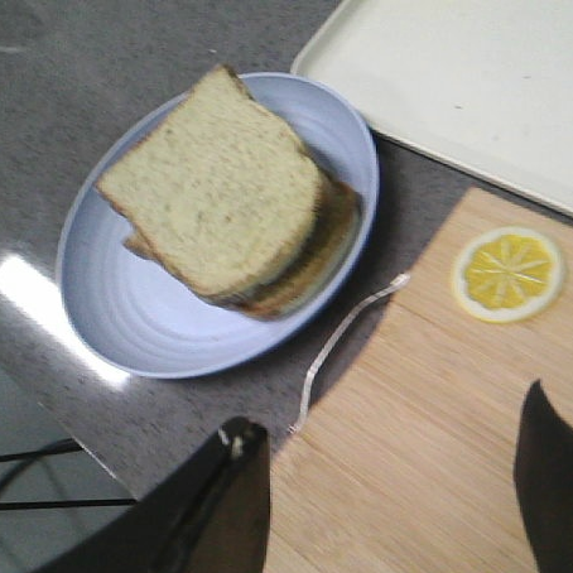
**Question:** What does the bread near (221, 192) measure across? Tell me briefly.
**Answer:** Around 10.9 cm across.

